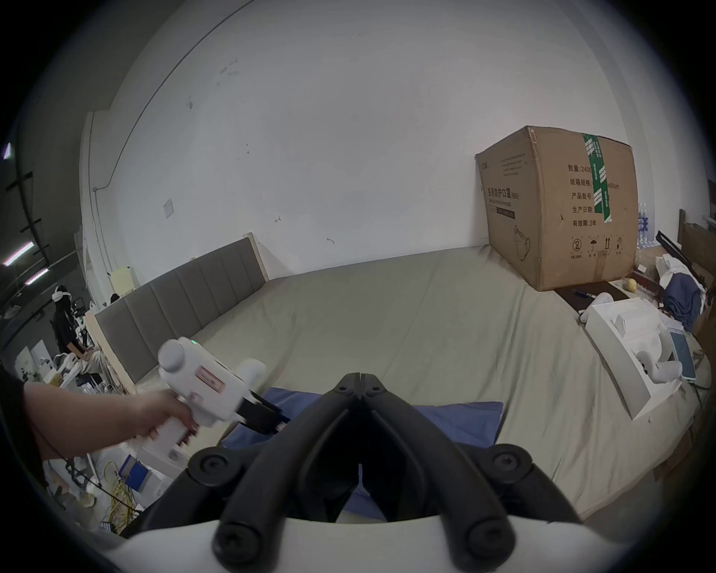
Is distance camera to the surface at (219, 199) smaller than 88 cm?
no
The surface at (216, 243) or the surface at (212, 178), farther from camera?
The surface at (216, 243) is further away.
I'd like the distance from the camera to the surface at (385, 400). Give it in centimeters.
Roughly 8.0 cm from the viewpoint.
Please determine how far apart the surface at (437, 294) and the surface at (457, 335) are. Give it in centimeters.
Somewhere around 23.3 cm.
